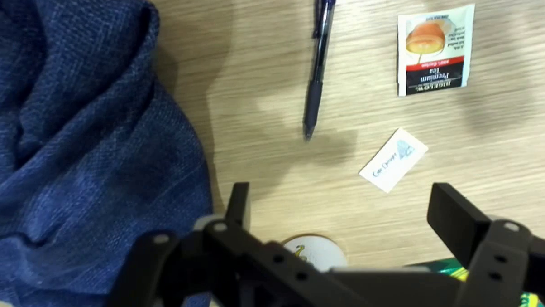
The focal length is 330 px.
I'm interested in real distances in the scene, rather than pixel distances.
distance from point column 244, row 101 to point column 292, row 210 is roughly 4.8 inches
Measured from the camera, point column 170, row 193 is 11.7 inches away.
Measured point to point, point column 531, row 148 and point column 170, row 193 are 12.9 inches apart.
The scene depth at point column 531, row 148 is 11.8 inches.
